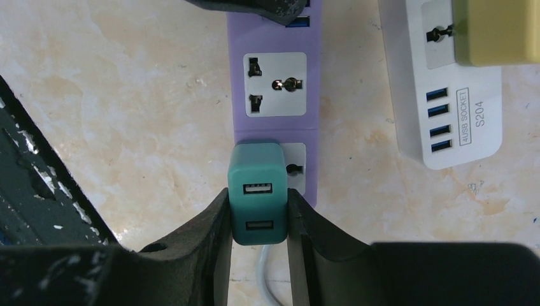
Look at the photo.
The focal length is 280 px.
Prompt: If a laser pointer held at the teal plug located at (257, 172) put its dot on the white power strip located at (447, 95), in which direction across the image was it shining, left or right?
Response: right

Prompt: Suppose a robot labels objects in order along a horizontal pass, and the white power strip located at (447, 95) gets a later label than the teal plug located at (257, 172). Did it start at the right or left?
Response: left

